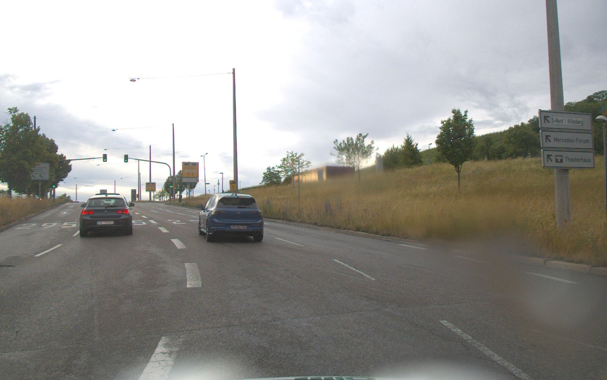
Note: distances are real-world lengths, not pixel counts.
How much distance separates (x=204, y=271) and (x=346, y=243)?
690 centimetres

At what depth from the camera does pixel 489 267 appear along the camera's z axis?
10891mm

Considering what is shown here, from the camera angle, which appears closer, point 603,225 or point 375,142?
point 603,225

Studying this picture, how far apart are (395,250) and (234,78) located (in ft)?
113

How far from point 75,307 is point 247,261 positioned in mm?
4473

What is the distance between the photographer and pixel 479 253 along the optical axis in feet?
45.3

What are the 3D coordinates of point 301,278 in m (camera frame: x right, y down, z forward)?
(-0.13, 1.53, 8.96)

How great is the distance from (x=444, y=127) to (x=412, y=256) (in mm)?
21910

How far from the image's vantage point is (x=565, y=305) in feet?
23.3

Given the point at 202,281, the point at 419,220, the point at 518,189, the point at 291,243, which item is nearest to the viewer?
the point at 202,281

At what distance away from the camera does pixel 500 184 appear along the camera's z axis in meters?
33.3

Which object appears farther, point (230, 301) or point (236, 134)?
point (236, 134)

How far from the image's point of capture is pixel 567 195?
26715 mm

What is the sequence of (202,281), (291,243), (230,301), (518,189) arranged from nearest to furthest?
(230,301) → (202,281) → (291,243) → (518,189)

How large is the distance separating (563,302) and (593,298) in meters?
0.69

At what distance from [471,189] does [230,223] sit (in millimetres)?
22908

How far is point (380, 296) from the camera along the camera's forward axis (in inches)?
290

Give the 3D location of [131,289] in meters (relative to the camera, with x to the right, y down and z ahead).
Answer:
(-2.80, 1.55, 8.10)

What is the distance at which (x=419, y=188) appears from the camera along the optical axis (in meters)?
39.1

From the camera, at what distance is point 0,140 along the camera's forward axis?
44077mm

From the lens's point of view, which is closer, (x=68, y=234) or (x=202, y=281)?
(x=202, y=281)

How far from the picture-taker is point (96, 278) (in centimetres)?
930

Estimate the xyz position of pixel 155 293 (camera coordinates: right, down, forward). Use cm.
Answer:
(-235, 155, 785)
